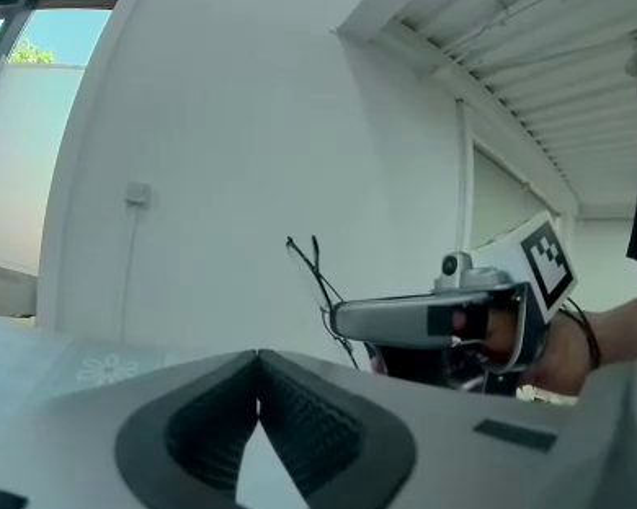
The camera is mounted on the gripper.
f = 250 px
**Question:** Tell me how far into the scene the spot at x=221, y=170 sits, measured from the camera. In cm, please.
**Answer:** 93.3

**Question:** What's the 3D distance the spot at x=221, y=170 to the spot at x=441, y=167, in cm?
**Answer:** 137.6

**Question:** Depth check: which is nearer the camera, the spot at x=366, y=403 or the spot at x=56, y=291?
**Answer:** spot at x=366, y=403

